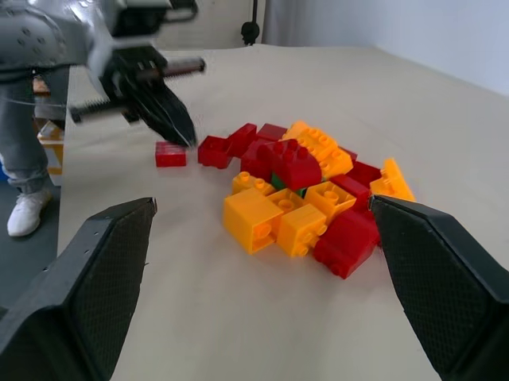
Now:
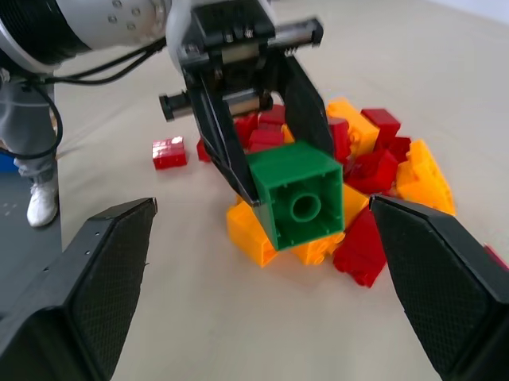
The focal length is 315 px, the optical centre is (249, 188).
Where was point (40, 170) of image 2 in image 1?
[29, 178]
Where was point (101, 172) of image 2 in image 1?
[106, 165]
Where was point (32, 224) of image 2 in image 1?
[11, 234]
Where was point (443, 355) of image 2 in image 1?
on the gripper
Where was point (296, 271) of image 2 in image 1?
[280, 260]
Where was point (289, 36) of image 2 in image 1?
moved
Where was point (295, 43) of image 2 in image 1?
moved
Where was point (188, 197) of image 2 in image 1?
[185, 192]
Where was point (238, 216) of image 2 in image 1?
[232, 206]
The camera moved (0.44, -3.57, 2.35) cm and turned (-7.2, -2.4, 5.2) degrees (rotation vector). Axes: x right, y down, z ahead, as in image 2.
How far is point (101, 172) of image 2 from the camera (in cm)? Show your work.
Same point in image 1: (106, 165)
Lens distortion: small
Without the rotation = (106, 165) rotated by (7.2, 2.4, -5.2) degrees = (116, 138)
Disparity in y = 138 - 172 = -34 px
Pixels from centre = 138 - 188 = -50 px
Depth = (focal length * move down - pixels from centre * move ahead) / disparity = (315 * (-3.57) - (-50) * 2.35) / (-34) = (-1124.55 - (-117.5)) / (-34) = -1007.05 / (-34) = 29.6 cm
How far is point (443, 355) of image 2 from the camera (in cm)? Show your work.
Same point in image 1: it moves with the camera, so can't triangulate
Depth ≈ 6.7 cm
